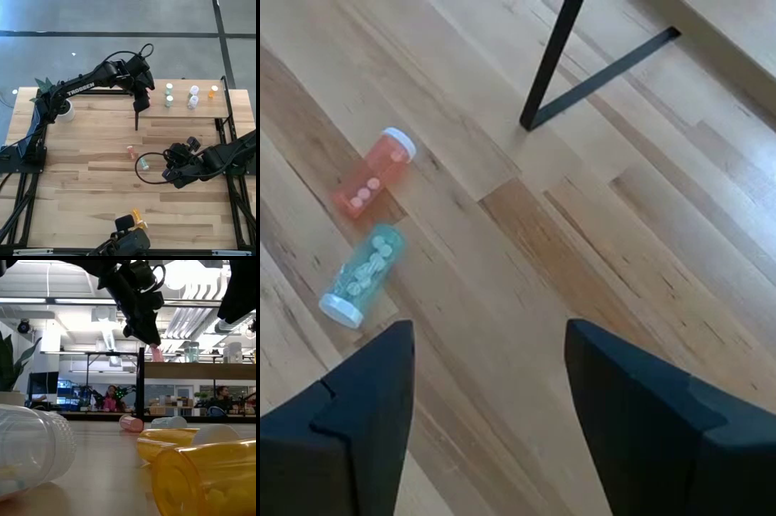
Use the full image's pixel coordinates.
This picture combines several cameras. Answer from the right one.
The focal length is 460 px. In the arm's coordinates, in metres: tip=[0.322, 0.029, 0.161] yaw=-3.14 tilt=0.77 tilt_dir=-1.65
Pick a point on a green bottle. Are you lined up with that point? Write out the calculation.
Green bottle: at (362, 276)
Spot straight below the gripper: (450, 409)
Gap right in the picture ≈ -0.055 m
Gap up in the picture ≈ 0.074 m
Picture right, in the arm's axes = (cos(yaw), sin(yaw)) = (cos(-3.14), sin(-3.14)) = (-1.000, -0.002)
Picture up, in the arm's axes = (-sin(yaw), cos(yaw)) = (0.002, -1.000)
Move = gap right × picture right + gap up × picture up = -0.055 × (-1.000, -0.002) + 0.074 × (0.002, -1.000) = (0.055, -0.074) m
New position = tip + move = (0.322, 0.029) + (0.055, -0.074) = (0.377, -0.045) m
Length of the move = √(0.055² + (-0.074)²) = 0.092 m
Lined up (within 0.02 m)? 0.092 ≥ 0.02, so no
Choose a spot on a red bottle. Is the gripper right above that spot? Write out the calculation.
Red bottle: at (373, 175)
Spot straight below the gripper: (450, 409)
Gap right in the picture ≈ -0.055 m
Gap up in the picture ≈ 0.150 m
Picture right, in the arm's axes = (cos(yaw), sin(yaw)) = (cos(-3.14), sin(-3.14)) = (-1.000, -0.002)
Picture up, in the arm's axes = (-sin(yaw), cos(yaw)) = (0.002, -1.000)
Move = gap right × picture right + gap up × picture up = -0.055 × (-1.000, -0.002) + 0.150 × (0.002, -1.000) = (0.055, -0.150) m
New position = tip + move = (0.322, 0.029) + (0.055, -0.150) = (0.377, -0.121) m
Length of the move = √(0.055² + (-0.150)²) = 0.160 m
Lined up (within 0.02 m)? 0.160 ≥ 0.02, so no
